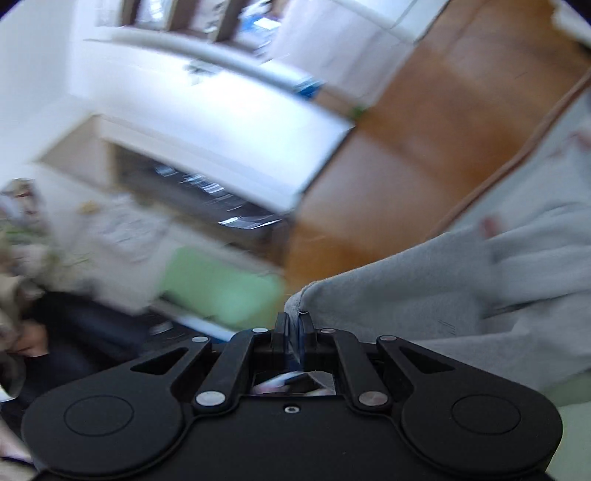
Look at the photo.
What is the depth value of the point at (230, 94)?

About 1424 millimetres.

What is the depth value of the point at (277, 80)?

About 1331 millimetres.

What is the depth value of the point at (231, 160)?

About 1830 millimetres.

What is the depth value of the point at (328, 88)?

About 1238 millimetres.

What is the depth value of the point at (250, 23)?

About 1117 millimetres.

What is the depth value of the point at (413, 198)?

About 660 millimetres.

